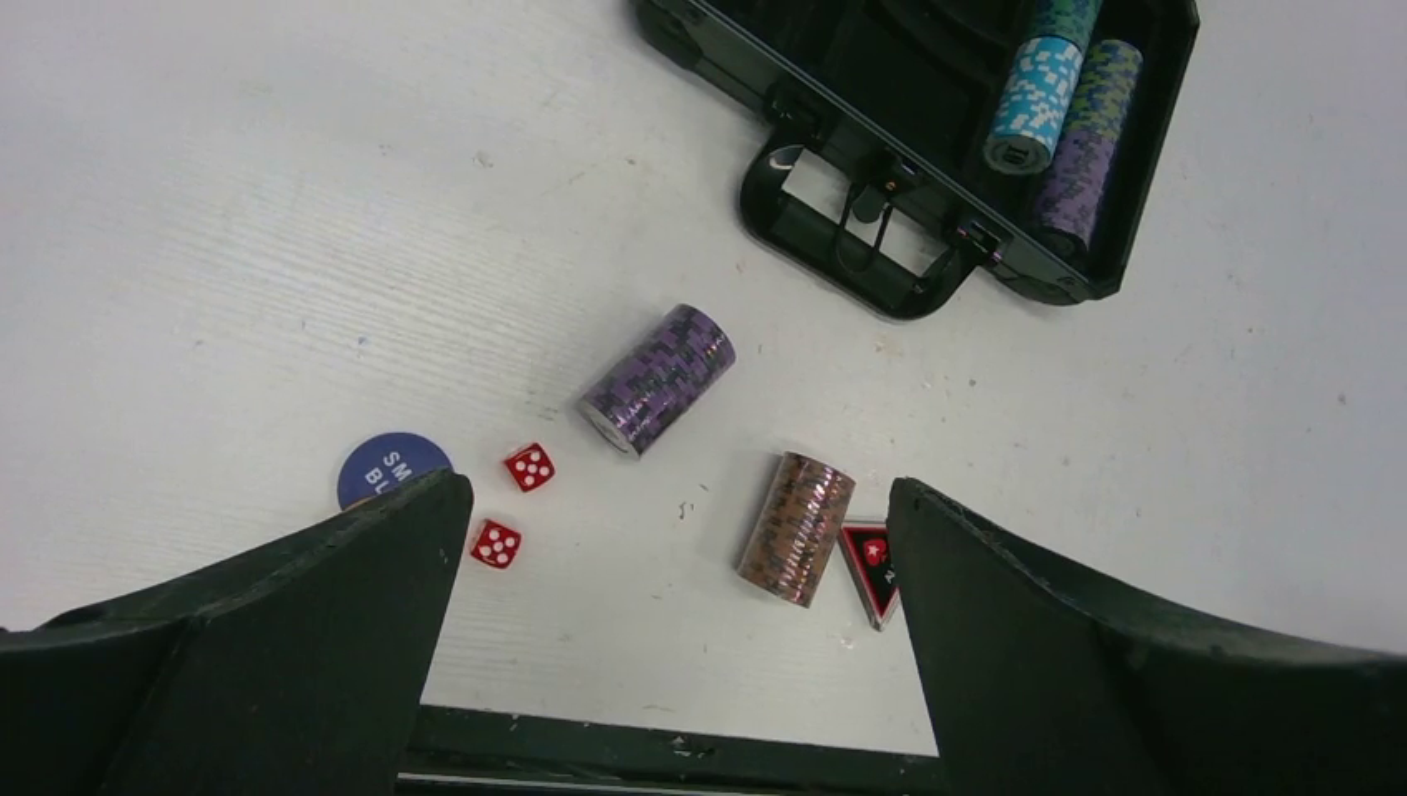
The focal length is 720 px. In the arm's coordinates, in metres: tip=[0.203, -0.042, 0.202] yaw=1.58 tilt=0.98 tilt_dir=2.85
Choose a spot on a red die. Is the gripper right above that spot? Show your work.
Red die: at (530, 465)
Spot straight below the gripper: (522, 454)
Gap right in the image ≈ 0.003 m
Gap up in the image ≈ -0.005 m
Image right, in the arm's axes = (cos(yaw), sin(yaw)) = (cos(1.58), sin(1.58)) = (-0.009, 1.000)
Image up, in the arm's axes = (-sin(yaw), cos(yaw)) = (-1.000, -0.009)
Move = gap right × image right + gap up × image up = 0.003 × (-0.009, 1.000) + (-0.005) × (-1.000, -0.009) = (0.005, 0.003) m
Goal = tip + move = (0.203, -0.042) + (0.005, 0.003) = (0.208, -0.039) m
Distance to move = √(0.005² + 0.003²) = 0.006 m
Lined up (within 0.02 m)? 0.006 < 0.02, so yes
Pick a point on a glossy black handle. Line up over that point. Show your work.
Glossy black handle: at (783, 219)
Spot straight below the gripper: (522, 454)
Gap right in the image ≈ 0.125 m
Gap up in the image ≈ 0.118 m
Image right, in the arm's axes = (cos(yaw), sin(yaw)) = (cos(1.58), sin(1.58)) = (-0.009, 1.000)
Image up, in the arm's axes = (-sin(yaw), cos(yaw)) = (-1.000, -0.009)
Move = gap right × image right + gap up × image up = 0.125 × (-0.009, 1.000) + 0.118 × (-1.000, -0.009) = (-0.119, 0.124) m
Goal = tip + move = (0.203, -0.042) + (-0.119, 0.124) = (0.084, 0.082) m
Distance to move = √((-0.119)² + 0.124²) = 0.172 m
Already lined up (within 0.02 m)? 0.172 ≥ 0.02, so no
